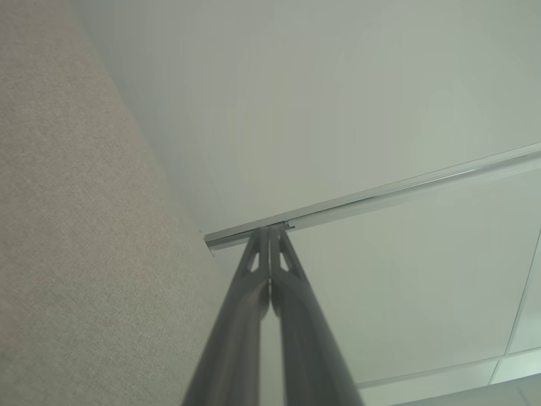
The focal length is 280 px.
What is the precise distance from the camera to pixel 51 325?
16.3cm

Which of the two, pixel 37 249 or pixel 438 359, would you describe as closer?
pixel 37 249

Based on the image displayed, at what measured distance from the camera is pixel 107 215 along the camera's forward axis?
240mm

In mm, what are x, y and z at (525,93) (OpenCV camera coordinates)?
(588, -254, 614)

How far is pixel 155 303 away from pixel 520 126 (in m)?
0.87

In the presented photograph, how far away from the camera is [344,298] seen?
946 mm

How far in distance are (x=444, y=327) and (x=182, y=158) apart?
3.697 feet

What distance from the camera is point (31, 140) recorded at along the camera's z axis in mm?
191

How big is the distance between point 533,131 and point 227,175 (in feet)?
2.54

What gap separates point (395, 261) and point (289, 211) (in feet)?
1.29

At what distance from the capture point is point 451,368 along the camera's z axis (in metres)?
1.16

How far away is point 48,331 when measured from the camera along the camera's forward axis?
16.1cm

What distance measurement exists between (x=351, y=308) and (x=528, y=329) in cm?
76.2

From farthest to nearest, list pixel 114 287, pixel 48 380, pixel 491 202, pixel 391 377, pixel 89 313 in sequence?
pixel 391 377
pixel 491 202
pixel 114 287
pixel 89 313
pixel 48 380

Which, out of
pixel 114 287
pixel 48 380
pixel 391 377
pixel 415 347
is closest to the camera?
pixel 48 380

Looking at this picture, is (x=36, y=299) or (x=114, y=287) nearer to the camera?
(x=36, y=299)

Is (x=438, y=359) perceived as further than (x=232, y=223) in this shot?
Yes

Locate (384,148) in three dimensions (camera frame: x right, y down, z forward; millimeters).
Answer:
(283, -137, 684)

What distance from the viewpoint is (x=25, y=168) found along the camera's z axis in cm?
18.1

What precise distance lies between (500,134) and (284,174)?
21.39 inches

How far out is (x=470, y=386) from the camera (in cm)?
124.2

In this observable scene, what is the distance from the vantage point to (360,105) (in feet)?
2.08

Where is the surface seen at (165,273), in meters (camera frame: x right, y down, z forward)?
(-0.114, 0.076, 0.296)
